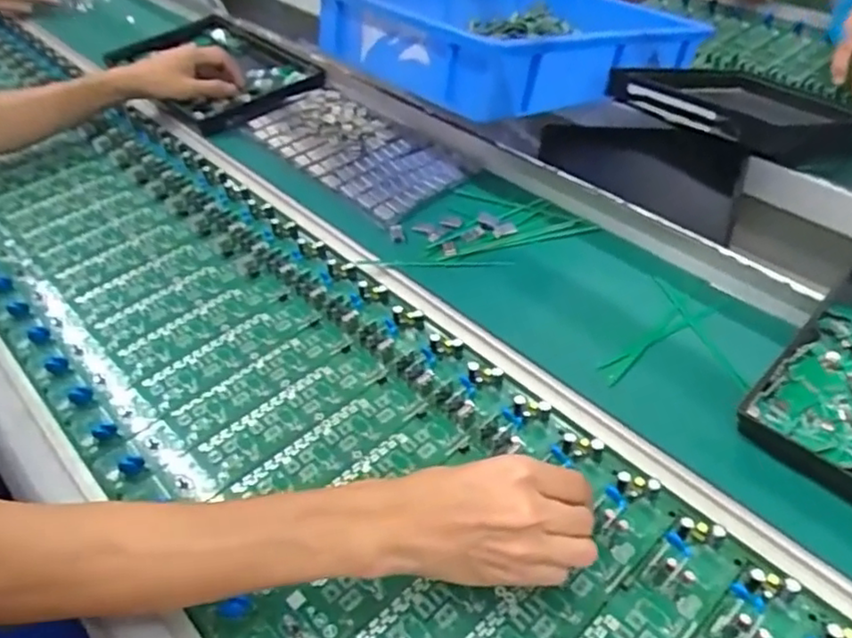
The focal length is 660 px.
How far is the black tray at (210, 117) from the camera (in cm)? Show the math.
Edges: (105, 54), (324, 79)
Real size ~ 31.2 cm
Size in the image = sqrt((324 - 105)**2 + (79 - 54)**2) = 220 px
Depth = focal length * real size / size in the image = 660 * 31.2 / 220 = 93.6 cm
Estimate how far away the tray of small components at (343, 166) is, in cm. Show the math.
Edges: (248, 123), (465, 177)
Real size ~ 26.3 cm
Size in the image = sqrt((465 - 248)**2 + (177 - 123)**2) = 224 px
Depth = focal length * real size / size in the image = 660 * 26.3 / 224 = 77.5 cm
